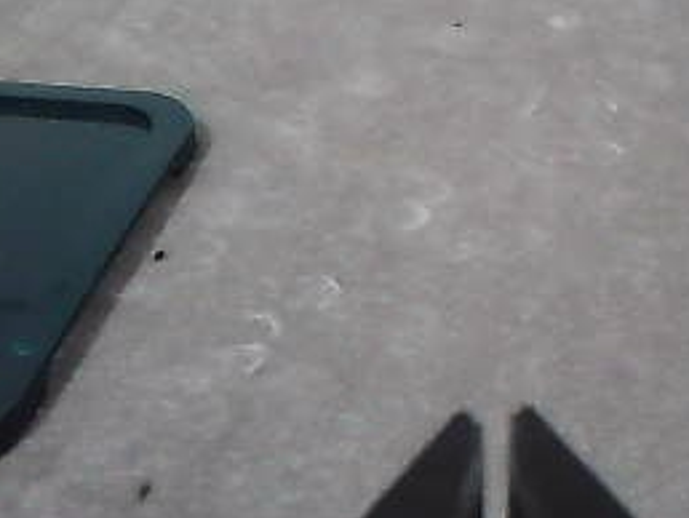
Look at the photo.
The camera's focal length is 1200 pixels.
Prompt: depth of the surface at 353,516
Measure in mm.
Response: 266 mm

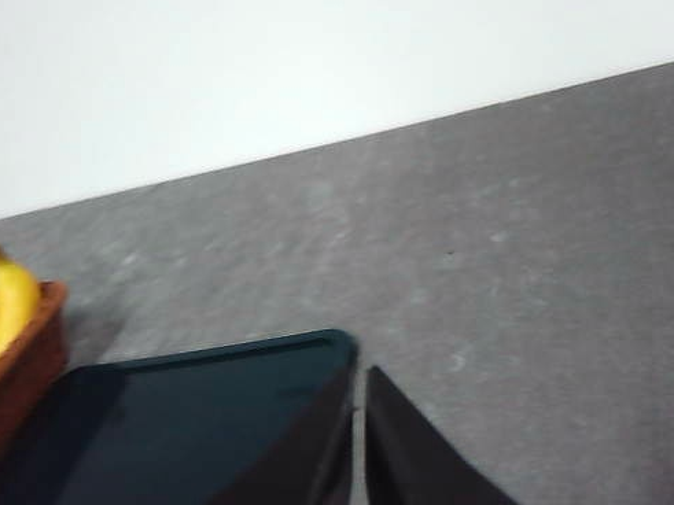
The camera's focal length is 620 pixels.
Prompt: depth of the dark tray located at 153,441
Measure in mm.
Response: 433 mm

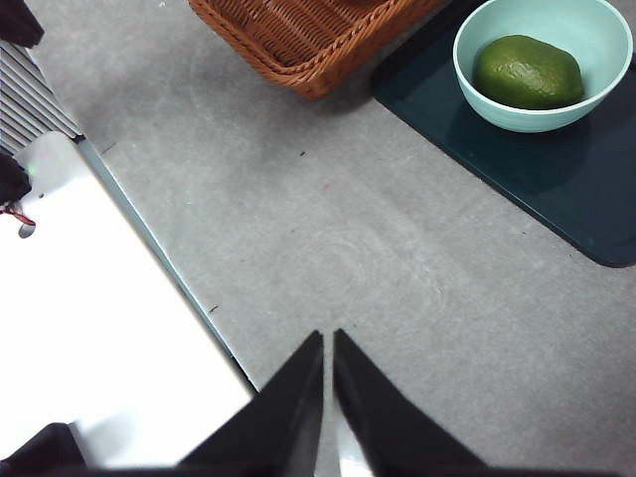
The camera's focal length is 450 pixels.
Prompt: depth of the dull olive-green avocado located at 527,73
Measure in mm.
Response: 323 mm

